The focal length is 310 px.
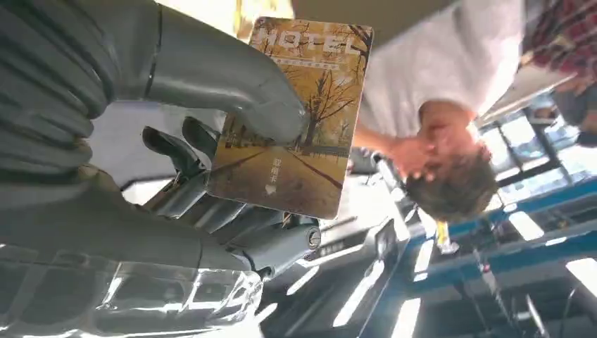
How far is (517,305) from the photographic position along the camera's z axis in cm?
172.4

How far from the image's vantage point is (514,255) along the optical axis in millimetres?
3235

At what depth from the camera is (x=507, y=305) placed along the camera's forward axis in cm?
175.2

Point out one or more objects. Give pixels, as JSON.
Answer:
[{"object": "yellow-brown hotel card", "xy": [329, 132]}]

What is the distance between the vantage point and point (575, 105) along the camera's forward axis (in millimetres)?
2243
